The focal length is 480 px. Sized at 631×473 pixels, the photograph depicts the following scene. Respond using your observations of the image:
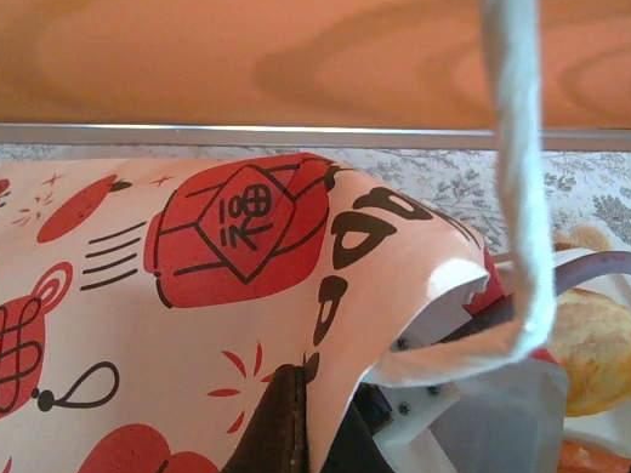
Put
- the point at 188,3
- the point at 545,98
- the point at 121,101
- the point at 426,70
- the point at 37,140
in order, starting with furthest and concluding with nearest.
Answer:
the point at 545,98, the point at 426,70, the point at 121,101, the point at 37,140, the point at 188,3

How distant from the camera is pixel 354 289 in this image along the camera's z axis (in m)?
0.10

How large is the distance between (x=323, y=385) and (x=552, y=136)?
22.73 inches

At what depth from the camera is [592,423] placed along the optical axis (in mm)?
364

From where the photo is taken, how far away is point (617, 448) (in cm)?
35.8

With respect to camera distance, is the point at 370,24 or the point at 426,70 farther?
the point at 426,70

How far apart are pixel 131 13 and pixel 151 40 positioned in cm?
2.7

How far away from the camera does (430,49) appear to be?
0.46 meters

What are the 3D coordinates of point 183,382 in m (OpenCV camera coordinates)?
(-0.039, 0.043, 0.139)

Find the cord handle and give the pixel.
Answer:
(513, 118)

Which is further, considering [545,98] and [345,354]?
[545,98]

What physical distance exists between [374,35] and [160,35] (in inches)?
7.48

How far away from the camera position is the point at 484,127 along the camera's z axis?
0.56 meters

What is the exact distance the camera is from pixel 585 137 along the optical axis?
0.58 metres

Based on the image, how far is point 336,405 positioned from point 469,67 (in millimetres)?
479

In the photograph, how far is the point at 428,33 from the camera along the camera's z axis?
44.0cm

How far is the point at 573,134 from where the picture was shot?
0.58 meters

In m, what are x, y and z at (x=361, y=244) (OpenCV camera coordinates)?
(0.010, 0.002, 0.111)
